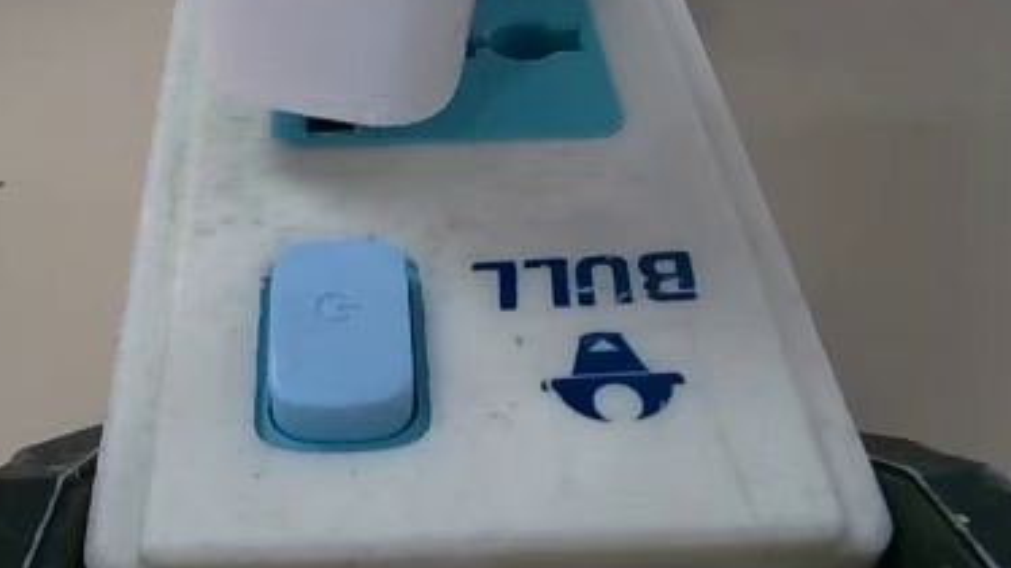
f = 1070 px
Question: Which side of centre would the blue switch appear on in a copy of this photo wrongly mirrored left-to-right twice, left or right?
Answer: Left

Question: Starting from the centre of the picture, which direction leads toward the blue switch, right or left?
Answer: Left

